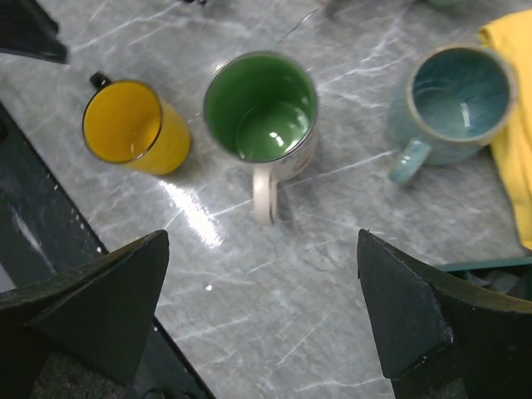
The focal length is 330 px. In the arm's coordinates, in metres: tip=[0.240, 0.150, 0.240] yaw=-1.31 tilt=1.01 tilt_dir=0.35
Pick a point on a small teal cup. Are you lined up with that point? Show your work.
Small teal cup: pixel (450, 107)
Spot straight below the gripper: (296, 240)
Offset right in the image: about 0.170 m
Offset up in the image: about 0.144 m
Image right, in the arm's axes = (cos(yaw), sin(yaw)) = (cos(-1.31), sin(-1.31)) = (0.258, -0.966)
Image up, in the arm's axes = (-sin(yaw), cos(yaw)) = (0.966, 0.258)
Move = offset right * image right + offset up * image up = 0.170 * (0.258, -0.966) + 0.144 * (0.966, 0.258) = (0.183, -0.127) m
Target = tip + move = (0.240, 0.150) + (0.183, -0.127) = (0.423, 0.023) m
Distance to move = sqrt(0.183^2 + (-0.127)^2) = 0.223 m
Lined up (within 0.02 m)? 0.223 >= 0.02, so no
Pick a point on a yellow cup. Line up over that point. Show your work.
Yellow cup: pixel (134, 130)
Spot straight below the gripper: (296, 240)
Offset right in the image: about -0.199 m
Offset up in the image: about 0.133 m
Image right, in the arm's axes = (cos(yaw), sin(yaw)) = (cos(-1.31), sin(-1.31)) = (0.258, -0.966)
Image up, in the arm's axes = (-sin(yaw), cos(yaw)) = (0.966, 0.258)
Move = offset right * image right + offset up * image up = -0.199 * (0.258, -0.966) + 0.133 * (0.966, 0.258) = (0.077, 0.227) m
Target = tip + move = (0.240, 0.150) + (0.077, 0.227) = (0.317, 0.377) m
Distance to move = sqrt(0.077^2 + 0.227^2) = 0.240 m
Lined up before the move (within 0.02 m)? 0.240 >= 0.02, so no
